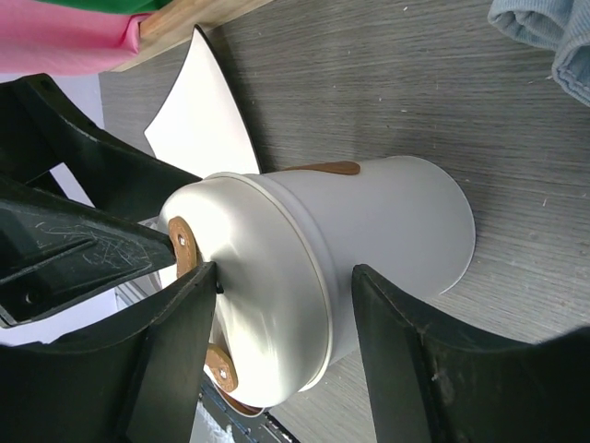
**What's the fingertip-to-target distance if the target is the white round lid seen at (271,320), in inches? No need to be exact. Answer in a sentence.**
Measured from the fingertips, the white round lid seen at (271,320) is 1 inch away.

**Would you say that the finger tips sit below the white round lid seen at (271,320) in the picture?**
No.

